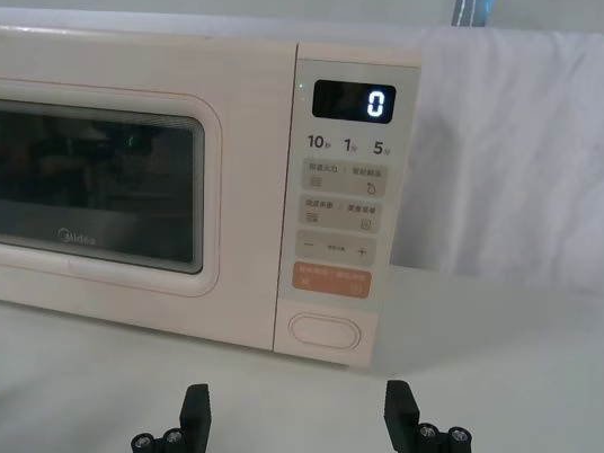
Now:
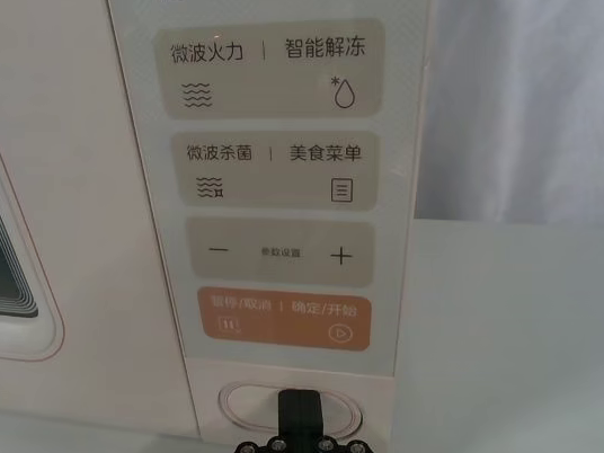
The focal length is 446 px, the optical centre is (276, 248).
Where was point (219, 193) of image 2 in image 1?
[315, 220]
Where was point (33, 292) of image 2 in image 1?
[204, 260]
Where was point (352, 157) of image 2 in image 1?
[371, 212]
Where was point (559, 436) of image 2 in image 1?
[458, 373]
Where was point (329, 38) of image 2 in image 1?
[368, 170]
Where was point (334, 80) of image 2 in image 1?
[368, 183]
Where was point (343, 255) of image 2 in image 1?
[362, 251]
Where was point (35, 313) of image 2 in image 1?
[198, 271]
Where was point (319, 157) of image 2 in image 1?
[359, 210]
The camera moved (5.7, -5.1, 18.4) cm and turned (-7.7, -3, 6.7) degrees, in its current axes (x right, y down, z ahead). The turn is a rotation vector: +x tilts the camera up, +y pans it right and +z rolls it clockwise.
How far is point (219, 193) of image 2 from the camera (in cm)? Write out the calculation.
Match in image 1: (315, 220)
Lens distortion: small
Corrected for the turn = (315, 220) rotated by (7.7, 3, -6.7) degrees = (332, 153)
Shift in x = 332 - 219 = 113 px
Pixels from centre = 332 - 276 = 56 px
Depth = (focal length * move right - pixels from centre * move ahead) / shift = (446 * 5.7 - 56 * 18.4) / 113 = (2542.2 - 1030.4) / 113 = 1511.8 / 113 = 13.4 cm
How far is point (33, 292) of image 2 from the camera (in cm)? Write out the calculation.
Match in image 1: (204, 260)
Lens distortion: small
Corrected for the turn = (204, 260) rotated by (7.7, 3, -6.7) degrees = (226, 207)
Shift in x = 226 - 33 = 193 px
Pixels from centre = 226 - 276 = -50 px
Depth = (focal length * move right - pixels from centre * move ahead) / shift = (446 * 5.7 - (-50) * 18.4) / 193 = (2542.2 - (-920)) / 193 = 3462.2 / 193 = 17.9 cm
